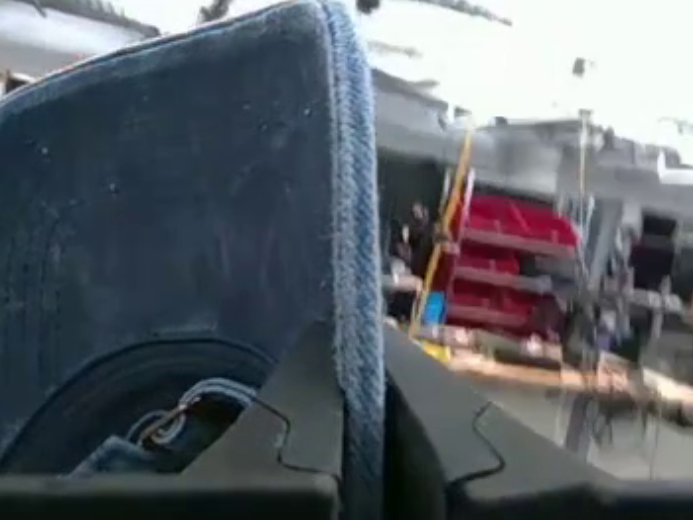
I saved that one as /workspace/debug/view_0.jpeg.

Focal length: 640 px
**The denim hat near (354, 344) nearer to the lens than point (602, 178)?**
Yes.

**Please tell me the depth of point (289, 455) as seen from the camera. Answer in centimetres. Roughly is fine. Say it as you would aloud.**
Six centimetres.

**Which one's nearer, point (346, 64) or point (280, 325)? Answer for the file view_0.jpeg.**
Point (346, 64).

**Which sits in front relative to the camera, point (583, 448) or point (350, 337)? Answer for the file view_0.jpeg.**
Point (350, 337).

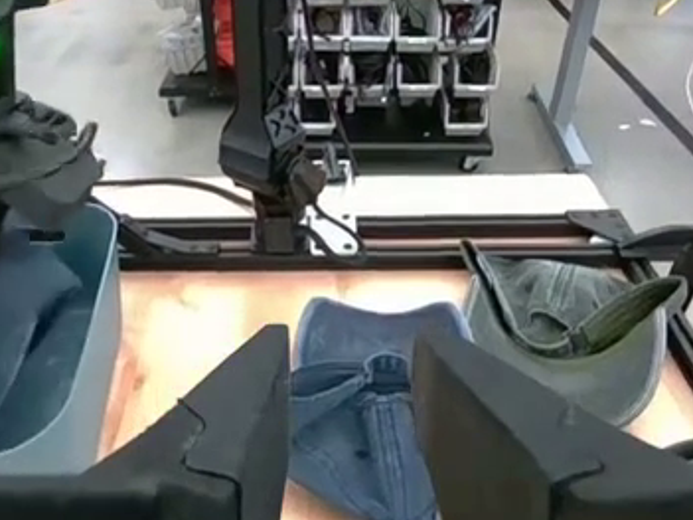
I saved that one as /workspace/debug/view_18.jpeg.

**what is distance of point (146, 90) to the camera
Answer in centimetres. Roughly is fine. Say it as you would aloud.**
Two hundred ninety-one centimetres.

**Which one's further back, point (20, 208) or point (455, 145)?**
Point (455, 145).

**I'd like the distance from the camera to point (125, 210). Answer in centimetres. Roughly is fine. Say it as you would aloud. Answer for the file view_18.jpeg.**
Seventy-six centimetres.

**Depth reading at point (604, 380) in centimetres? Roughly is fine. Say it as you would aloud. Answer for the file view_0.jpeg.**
Two hundred seventy-six centimetres.

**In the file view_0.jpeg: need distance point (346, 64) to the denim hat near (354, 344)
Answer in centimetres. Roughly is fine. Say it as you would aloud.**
Five centimetres.

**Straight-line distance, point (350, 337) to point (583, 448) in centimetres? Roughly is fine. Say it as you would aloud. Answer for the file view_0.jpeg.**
Three hundred twenty-seven centimetres.

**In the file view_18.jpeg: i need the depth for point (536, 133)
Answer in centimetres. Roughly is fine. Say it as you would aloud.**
Two hundred seventy-six centimetres.

